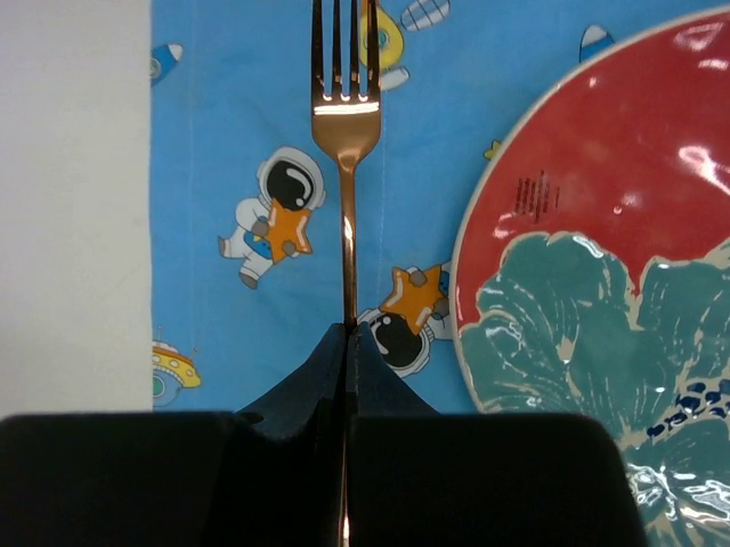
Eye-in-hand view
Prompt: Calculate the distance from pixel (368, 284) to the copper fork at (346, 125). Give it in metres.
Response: My estimate is 0.090 metres.

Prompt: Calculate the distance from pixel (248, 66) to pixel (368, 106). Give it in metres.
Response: My estimate is 0.112 metres.

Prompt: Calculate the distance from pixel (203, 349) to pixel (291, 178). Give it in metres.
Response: My estimate is 0.109 metres.

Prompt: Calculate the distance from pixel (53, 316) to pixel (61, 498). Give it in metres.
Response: My estimate is 0.307 metres.

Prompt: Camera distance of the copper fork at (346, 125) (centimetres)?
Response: Close to 15.4 centimetres.

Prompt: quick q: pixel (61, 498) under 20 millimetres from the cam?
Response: nope

